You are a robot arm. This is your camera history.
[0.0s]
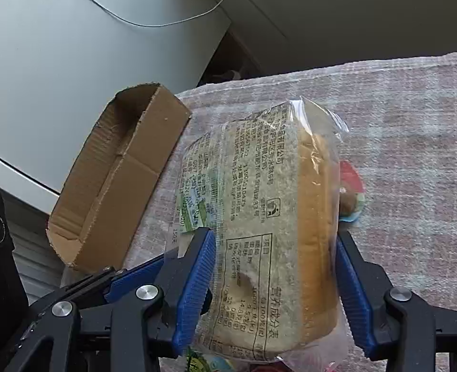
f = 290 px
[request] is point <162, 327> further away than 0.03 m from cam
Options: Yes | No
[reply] Yes
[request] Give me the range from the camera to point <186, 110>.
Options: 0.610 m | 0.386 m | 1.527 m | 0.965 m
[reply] 0.386 m
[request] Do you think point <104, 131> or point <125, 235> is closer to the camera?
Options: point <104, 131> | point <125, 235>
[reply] point <125, 235>
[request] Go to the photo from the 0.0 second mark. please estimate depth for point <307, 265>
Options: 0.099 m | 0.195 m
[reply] 0.099 m
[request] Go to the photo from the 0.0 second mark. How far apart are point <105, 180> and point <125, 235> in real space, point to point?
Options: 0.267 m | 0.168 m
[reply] 0.168 m
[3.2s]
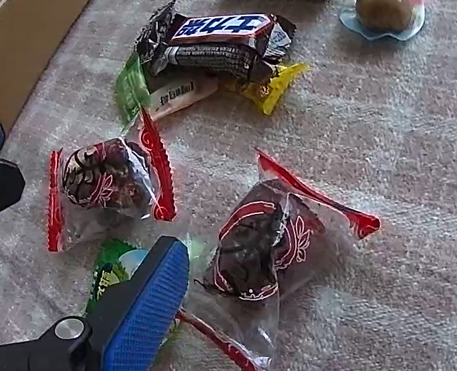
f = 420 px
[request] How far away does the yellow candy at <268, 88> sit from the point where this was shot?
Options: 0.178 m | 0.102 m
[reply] 0.178 m
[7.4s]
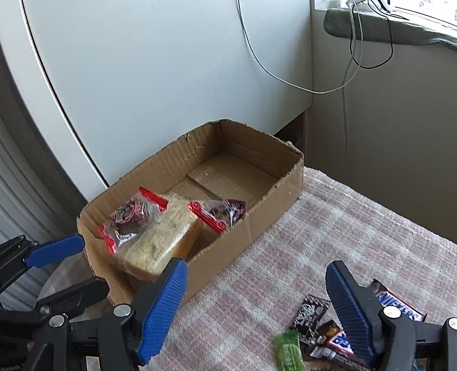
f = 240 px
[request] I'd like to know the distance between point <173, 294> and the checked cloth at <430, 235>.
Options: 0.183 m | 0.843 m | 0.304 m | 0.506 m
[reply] 0.304 m
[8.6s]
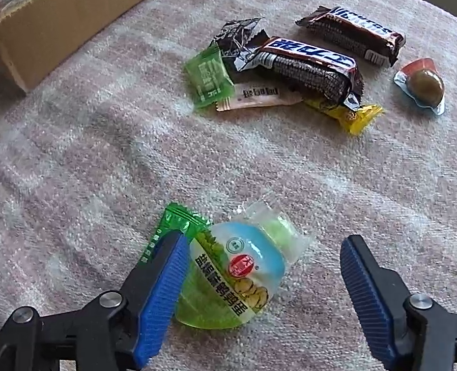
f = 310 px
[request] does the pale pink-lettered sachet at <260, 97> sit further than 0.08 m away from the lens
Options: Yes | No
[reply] Yes
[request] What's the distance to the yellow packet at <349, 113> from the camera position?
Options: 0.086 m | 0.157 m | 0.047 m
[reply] 0.157 m
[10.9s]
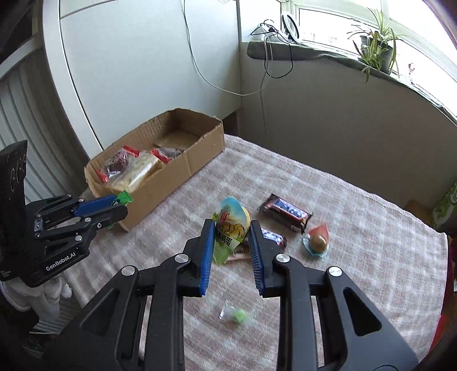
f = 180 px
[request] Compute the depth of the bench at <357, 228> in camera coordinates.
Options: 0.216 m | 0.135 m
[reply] 0.216 m
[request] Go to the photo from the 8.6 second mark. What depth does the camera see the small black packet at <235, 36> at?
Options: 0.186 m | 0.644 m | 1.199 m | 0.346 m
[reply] 0.186 m
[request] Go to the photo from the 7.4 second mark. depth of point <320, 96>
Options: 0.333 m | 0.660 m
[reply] 0.660 m
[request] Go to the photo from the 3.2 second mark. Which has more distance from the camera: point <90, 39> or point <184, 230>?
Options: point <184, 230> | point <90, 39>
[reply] point <90, 39>
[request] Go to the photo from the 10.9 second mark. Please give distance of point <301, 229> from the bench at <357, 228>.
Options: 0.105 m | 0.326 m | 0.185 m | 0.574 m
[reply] 0.105 m
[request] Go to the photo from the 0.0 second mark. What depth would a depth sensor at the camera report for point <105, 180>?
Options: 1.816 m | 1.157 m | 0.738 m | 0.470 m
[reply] 0.470 m
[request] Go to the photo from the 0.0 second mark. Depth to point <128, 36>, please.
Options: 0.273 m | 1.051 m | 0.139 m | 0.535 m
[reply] 0.535 m
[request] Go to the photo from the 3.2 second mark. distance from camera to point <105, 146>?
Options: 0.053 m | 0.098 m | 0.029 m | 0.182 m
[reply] 0.182 m
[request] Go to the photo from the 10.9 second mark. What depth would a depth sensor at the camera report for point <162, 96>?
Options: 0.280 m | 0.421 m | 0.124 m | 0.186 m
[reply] 0.421 m
